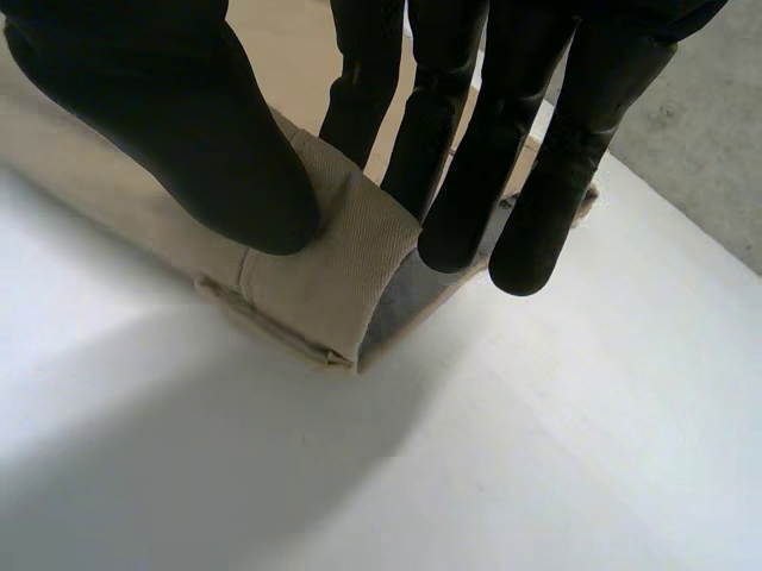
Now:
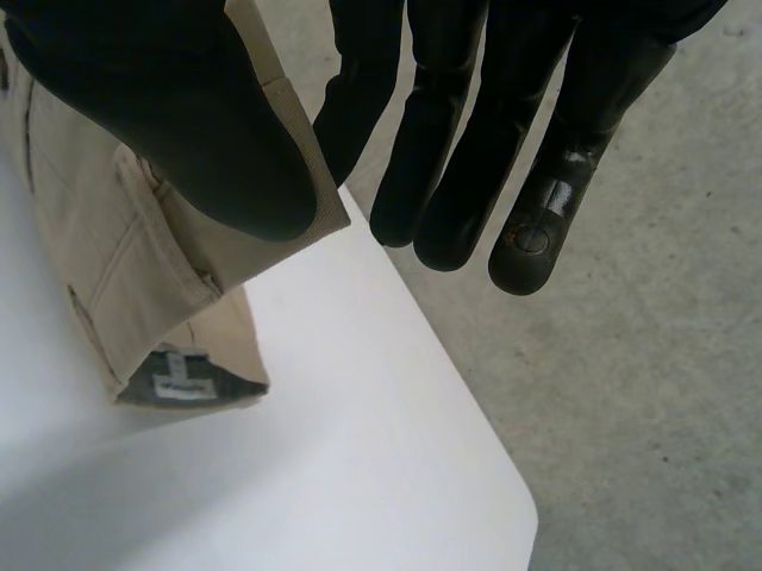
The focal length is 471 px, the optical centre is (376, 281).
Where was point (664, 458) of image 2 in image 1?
out of view
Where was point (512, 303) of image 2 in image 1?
out of view
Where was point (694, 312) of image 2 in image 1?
out of view
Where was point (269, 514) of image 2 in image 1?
[672, 463]
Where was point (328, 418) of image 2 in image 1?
[653, 323]
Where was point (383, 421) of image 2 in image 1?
[706, 319]
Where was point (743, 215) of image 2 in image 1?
out of view
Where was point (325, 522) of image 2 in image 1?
[736, 464]
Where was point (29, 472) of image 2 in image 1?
[375, 453]
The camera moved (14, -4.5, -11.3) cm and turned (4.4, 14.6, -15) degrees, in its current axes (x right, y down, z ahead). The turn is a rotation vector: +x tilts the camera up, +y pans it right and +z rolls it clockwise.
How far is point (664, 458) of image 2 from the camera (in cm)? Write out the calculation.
In image 1: out of view, so can't triangulate
Depth ≈ 67.8 cm
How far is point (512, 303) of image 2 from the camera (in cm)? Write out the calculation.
In image 1: out of view, so can't triangulate
Depth ≈ 75.3 cm
